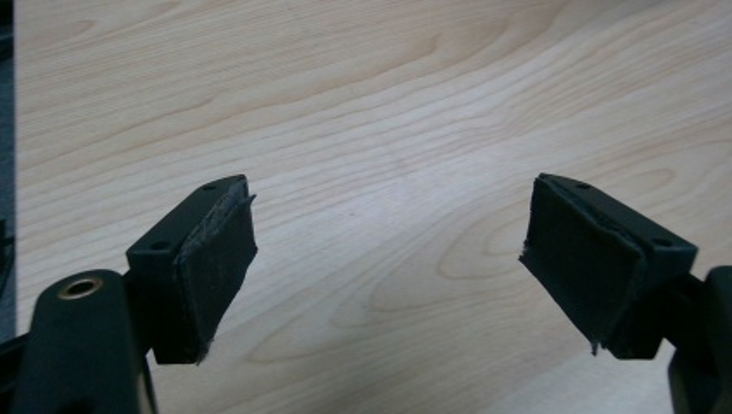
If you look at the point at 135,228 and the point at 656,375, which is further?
the point at 135,228

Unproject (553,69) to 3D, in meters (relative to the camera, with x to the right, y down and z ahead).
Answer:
(0.106, -0.078, 0.211)

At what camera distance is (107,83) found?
19.8cm

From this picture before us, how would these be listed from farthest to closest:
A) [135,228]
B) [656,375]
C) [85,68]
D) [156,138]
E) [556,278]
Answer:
[85,68] > [156,138] > [135,228] > [656,375] > [556,278]

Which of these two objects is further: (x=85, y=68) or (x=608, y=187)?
(x=85, y=68)

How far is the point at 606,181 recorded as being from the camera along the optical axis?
0.172 metres

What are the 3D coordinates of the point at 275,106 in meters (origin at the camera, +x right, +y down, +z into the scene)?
(-0.047, -0.052, 0.192)

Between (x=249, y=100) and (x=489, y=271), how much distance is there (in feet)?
0.469

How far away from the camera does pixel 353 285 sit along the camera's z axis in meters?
0.144

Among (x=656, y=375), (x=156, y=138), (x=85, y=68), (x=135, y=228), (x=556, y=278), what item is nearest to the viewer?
(x=556, y=278)

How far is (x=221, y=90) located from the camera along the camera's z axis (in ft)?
0.645

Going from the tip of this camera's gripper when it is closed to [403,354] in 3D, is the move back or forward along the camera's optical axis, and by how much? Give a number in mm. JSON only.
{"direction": "forward", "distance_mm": 23}

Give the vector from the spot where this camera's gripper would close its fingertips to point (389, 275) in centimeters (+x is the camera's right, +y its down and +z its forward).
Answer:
(0.4, 3.1, 3.9)

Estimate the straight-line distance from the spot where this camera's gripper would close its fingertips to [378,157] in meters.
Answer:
0.071

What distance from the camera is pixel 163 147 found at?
0.578ft

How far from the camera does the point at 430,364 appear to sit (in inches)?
5.10

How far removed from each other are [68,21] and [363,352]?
0.846 ft

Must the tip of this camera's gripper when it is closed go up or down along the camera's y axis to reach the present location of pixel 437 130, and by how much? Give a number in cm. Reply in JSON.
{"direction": "up", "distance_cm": 3.4}

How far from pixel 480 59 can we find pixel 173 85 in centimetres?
17.0

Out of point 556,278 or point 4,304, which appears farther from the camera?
point 4,304

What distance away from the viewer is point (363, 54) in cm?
21.4

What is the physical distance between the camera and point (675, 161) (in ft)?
0.588

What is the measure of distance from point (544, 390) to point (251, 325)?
0.343ft

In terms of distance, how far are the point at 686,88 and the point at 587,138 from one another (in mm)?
77

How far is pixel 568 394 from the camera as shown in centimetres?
12.6

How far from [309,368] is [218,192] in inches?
2.79

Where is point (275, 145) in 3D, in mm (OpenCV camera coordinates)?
(-43, -29, 178)
